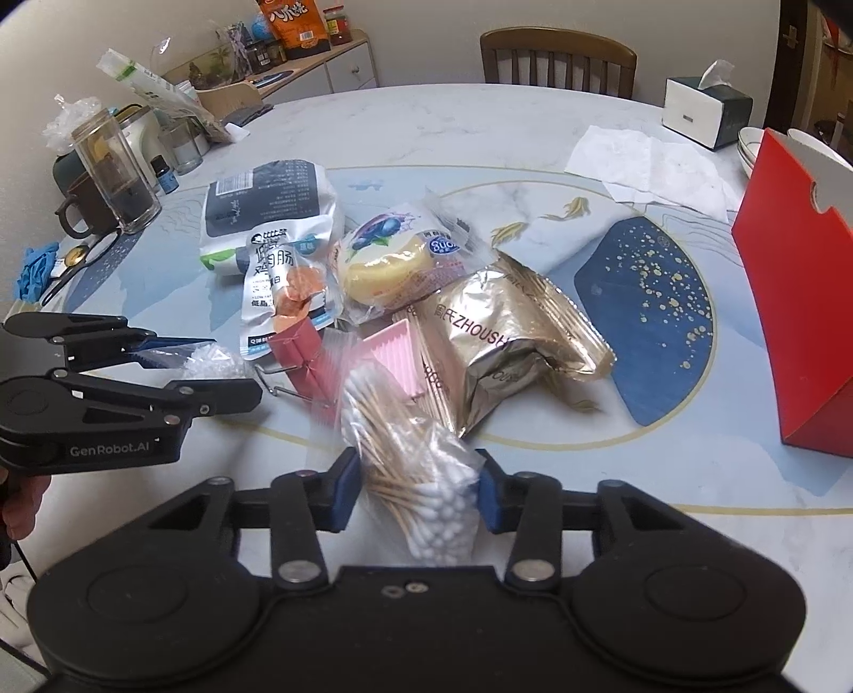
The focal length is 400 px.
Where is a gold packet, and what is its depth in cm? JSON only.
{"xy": [499, 328], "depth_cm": 17.7}
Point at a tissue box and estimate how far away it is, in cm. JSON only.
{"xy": [709, 116], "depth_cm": 31.4}
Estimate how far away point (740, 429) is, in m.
0.168
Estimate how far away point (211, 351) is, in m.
0.203
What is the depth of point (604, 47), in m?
0.718
